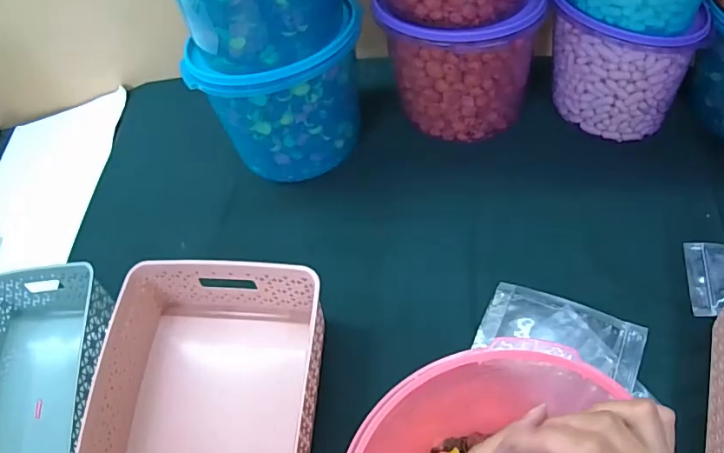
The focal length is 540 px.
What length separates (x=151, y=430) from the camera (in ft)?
1.618

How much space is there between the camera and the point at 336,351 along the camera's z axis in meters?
0.547

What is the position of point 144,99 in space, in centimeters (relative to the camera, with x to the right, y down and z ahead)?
(-37.4, -22.0, 84.2)

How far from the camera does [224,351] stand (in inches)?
21.08

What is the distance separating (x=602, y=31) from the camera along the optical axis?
53.0 cm

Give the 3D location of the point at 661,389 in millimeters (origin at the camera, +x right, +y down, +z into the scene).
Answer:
(303, 162, 462)

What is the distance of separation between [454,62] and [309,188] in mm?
246

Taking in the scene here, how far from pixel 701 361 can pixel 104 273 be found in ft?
2.355

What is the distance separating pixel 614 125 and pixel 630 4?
185 mm

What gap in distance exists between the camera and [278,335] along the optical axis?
1.819 feet

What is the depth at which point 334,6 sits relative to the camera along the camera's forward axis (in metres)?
0.533

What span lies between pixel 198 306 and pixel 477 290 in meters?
0.316

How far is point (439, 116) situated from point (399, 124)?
10.0 cm

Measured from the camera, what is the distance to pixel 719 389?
0.415 m

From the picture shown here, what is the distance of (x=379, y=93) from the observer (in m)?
0.805

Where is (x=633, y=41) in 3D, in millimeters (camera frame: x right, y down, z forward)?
(296, -215, 517)

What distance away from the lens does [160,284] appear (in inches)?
22.69
